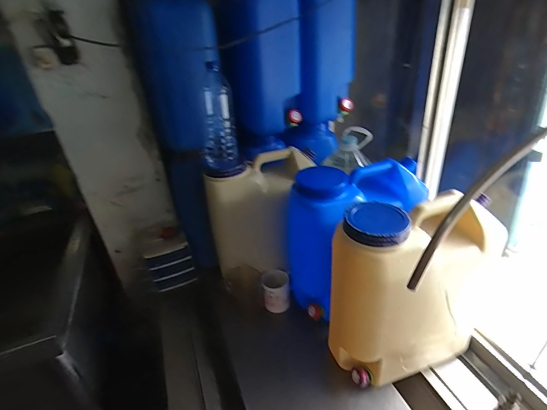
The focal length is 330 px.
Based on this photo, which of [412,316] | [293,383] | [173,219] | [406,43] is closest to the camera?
[412,316]

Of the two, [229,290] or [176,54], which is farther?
[229,290]

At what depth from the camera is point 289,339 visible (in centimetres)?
92.6

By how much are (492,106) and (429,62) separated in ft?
1.534

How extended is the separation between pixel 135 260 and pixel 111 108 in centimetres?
46.8

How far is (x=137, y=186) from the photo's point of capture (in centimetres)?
109.7

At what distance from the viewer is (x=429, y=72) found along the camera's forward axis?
0.750 meters

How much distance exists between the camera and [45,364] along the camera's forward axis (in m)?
0.681

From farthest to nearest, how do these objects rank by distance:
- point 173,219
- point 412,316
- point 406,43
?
point 406,43
point 173,219
point 412,316

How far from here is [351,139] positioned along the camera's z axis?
3.276 feet

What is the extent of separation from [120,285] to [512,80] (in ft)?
4.617

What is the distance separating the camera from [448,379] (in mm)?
827

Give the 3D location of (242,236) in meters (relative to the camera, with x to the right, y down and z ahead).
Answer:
(-0.089, 0.091, 0.962)

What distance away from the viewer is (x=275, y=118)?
3.380 ft

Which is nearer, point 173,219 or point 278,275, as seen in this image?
point 278,275

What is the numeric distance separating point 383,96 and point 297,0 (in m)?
0.402

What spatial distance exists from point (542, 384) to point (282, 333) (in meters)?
0.574

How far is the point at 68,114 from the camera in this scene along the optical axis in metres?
0.920

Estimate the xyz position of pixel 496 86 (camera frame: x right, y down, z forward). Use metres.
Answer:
(0.694, -0.368, 1.036)

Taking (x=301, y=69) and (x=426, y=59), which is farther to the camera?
(x=301, y=69)

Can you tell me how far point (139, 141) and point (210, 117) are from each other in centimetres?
30.8

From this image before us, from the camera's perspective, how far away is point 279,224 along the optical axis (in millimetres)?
950

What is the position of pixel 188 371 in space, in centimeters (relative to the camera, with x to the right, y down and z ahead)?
(-21.5, 42.2, 84.3)
